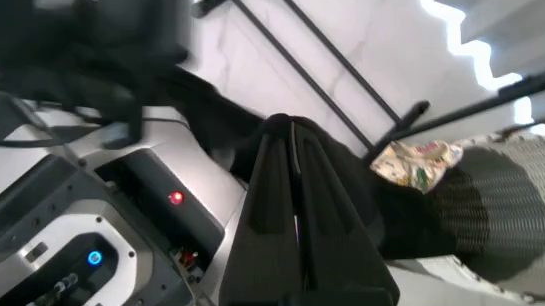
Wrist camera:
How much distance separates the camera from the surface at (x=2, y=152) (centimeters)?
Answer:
~38.7 cm
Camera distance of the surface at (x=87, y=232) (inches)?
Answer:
~16.0 in
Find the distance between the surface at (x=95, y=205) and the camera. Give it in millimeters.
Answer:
~415 mm
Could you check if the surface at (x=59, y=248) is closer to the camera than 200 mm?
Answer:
nope
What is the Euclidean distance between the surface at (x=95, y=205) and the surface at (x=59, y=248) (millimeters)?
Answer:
~67 mm
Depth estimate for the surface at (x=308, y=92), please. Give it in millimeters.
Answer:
~1060 mm
